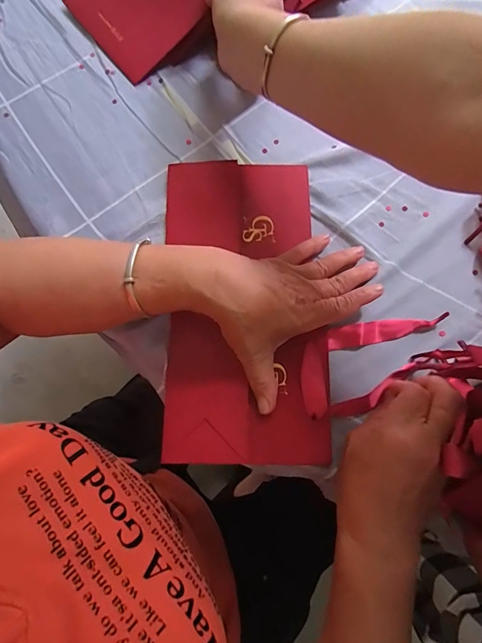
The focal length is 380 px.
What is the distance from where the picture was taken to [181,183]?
37.1 cm

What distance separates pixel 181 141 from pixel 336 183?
0.166 m

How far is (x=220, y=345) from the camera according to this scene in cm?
32.5

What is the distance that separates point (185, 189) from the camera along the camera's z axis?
370 millimetres

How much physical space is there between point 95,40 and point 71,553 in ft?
1.683

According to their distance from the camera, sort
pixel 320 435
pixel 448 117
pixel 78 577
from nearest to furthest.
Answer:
pixel 448 117 < pixel 78 577 < pixel 320 435

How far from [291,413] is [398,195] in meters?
0.247

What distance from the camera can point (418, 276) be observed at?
0.362 meters

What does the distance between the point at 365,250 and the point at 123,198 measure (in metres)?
0.242

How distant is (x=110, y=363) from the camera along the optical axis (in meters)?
1.237

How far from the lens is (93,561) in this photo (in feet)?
0.804

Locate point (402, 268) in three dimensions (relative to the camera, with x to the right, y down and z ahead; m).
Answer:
(0.155, -0.051, 0.362)

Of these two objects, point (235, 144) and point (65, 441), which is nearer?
point (65, 441)

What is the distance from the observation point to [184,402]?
0.320 m

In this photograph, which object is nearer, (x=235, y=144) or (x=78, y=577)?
(x=78, y=577)

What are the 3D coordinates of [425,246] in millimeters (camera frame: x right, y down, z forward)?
(181, -74, 370)

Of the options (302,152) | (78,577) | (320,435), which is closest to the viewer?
(78,577)

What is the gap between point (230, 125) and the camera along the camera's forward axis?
40.6cm

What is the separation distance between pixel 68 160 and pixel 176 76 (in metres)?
0.155

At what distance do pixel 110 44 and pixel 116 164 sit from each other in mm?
158

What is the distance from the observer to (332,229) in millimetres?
372

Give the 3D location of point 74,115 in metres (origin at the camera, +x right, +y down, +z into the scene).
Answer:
(-0.172, -0.213, 0.397)
